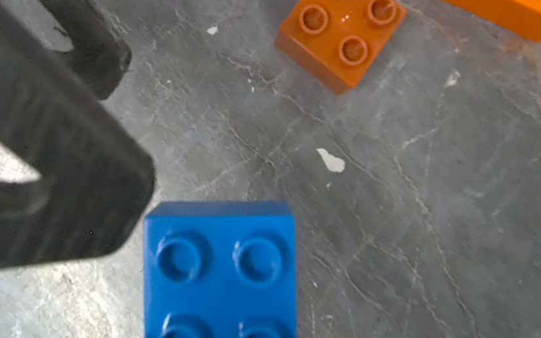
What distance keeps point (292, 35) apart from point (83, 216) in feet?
0.35

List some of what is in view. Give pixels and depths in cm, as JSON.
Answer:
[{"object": "dark blue oblong lego brick", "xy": [219, 322], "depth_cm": 9.4}]

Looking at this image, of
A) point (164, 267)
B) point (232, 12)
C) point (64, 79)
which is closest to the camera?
point (64, 79)

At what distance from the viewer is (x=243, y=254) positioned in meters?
0.10

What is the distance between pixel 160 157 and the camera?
0.530 ft

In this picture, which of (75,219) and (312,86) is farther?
(312,86)

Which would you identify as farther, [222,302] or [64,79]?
[222,302]

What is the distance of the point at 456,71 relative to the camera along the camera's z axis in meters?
0.17

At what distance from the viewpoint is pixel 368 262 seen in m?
0.17

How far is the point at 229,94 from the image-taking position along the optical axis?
16.4 centimetres

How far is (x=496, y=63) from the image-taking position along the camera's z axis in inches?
6.86

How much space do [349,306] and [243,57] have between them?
94 millimetres

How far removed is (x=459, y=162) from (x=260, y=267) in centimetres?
10.8

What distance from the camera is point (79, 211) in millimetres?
59

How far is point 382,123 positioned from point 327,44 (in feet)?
0.13

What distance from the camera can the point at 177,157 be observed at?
16.2 centimetres

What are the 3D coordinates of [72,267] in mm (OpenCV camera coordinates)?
(-73, 33, 159)

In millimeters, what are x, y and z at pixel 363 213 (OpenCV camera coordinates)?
(33, 14, 170)
